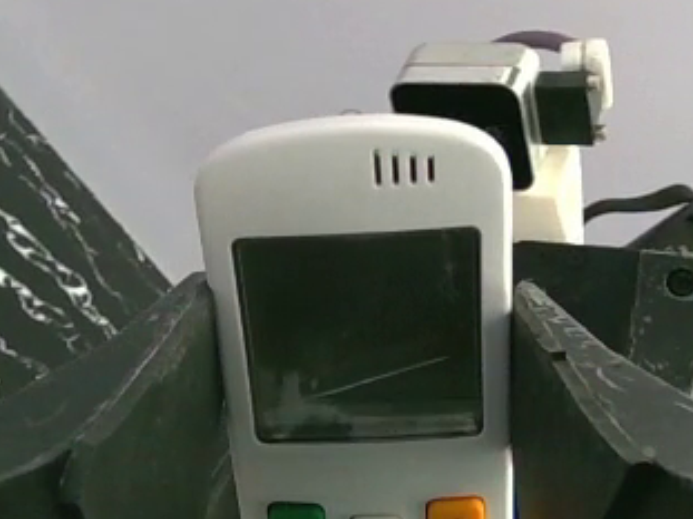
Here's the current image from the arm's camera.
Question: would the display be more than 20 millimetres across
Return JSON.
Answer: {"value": true}

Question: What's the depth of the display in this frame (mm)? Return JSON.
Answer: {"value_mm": 127}

